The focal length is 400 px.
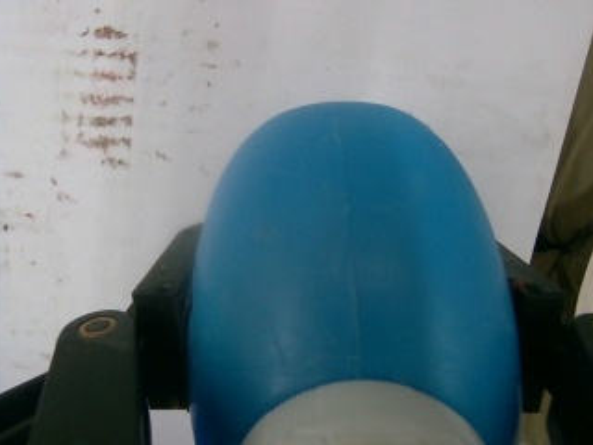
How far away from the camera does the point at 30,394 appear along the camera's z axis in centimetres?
6.8

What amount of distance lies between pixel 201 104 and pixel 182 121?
0.014 metres

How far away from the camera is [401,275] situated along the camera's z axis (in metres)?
0.070

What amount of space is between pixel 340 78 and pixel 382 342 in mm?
176

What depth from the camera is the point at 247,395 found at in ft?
0.210

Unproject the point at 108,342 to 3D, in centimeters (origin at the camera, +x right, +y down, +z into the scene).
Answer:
(-3.2, 2.0, 6.7)

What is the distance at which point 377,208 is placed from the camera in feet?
0.251

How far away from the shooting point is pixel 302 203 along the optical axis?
7.7cm

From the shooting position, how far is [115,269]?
0.236m

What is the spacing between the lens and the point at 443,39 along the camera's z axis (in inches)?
8.14

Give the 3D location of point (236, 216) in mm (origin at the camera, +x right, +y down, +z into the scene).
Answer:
(-12, -1, 80)

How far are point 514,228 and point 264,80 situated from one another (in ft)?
0.521

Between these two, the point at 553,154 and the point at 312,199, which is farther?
the point at 553,154

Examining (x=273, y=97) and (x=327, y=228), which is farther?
(x=273, y=97)

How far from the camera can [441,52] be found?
0.208 meters

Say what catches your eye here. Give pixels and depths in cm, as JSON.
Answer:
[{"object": "blue bottle", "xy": [351, 258], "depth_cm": 7.1}]

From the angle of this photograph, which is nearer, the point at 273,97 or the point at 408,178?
the point at 408,178

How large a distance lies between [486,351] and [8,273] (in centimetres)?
26.9
